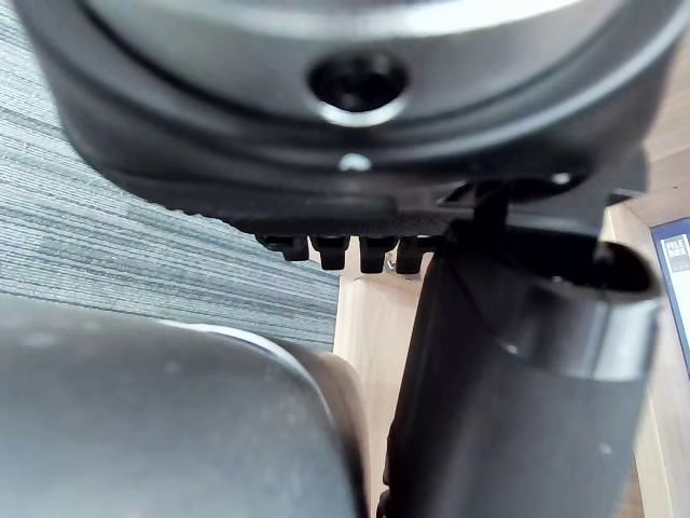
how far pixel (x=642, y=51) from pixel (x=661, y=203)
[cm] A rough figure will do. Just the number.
35
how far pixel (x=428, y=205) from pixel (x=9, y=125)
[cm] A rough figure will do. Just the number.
59
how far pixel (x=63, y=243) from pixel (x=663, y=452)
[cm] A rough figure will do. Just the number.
64
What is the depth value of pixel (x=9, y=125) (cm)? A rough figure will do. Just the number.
39
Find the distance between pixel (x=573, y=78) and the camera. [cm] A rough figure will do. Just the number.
5
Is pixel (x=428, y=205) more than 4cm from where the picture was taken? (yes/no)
Yes.
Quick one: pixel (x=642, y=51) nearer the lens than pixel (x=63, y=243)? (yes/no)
Yes.
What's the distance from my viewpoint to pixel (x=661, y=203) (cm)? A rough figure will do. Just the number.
30
